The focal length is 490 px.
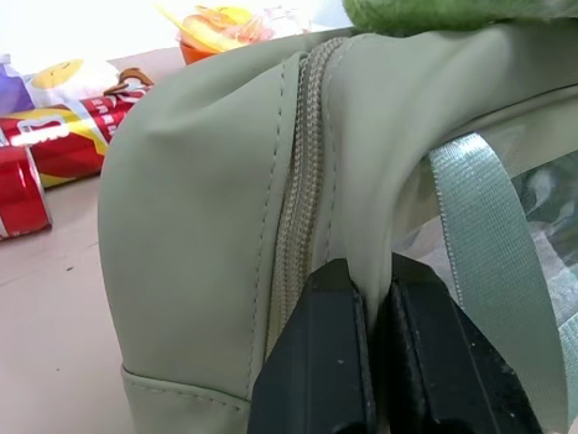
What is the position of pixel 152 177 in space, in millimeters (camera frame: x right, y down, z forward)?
(-32, -9, 119)

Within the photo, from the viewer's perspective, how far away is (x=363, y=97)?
9.7cm

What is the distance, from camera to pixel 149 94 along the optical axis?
0.417ft

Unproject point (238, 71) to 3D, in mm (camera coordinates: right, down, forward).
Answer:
(-12, -36, 125)

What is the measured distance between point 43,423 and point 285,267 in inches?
6.53

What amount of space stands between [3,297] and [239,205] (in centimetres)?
22.9

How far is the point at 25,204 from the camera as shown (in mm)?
308

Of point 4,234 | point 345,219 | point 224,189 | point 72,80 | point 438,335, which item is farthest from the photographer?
point 72,80

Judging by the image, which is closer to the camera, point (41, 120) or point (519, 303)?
point (519, 303)

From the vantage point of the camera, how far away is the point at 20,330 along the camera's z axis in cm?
25.7

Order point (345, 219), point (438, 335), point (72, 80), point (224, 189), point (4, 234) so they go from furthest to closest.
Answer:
point (72, 80) > point (4, 234) > point (224, 189) > point (345, 219) > point (438, 335)

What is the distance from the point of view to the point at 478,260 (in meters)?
0.104

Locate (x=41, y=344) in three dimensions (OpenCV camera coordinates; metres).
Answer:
(-0.124, 0.064, 0.249)

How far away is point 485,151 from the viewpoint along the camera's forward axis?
102mm

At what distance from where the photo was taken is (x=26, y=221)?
314 mm

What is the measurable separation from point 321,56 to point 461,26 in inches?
1.37

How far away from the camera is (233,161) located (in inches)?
4.31

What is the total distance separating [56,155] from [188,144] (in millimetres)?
286

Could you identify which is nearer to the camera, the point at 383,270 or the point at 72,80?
the point at 383,270

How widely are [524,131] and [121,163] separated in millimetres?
98

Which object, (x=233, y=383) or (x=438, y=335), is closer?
(x=438, y=335)

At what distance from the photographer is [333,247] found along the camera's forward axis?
0.322 ft

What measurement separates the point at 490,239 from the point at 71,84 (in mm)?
395
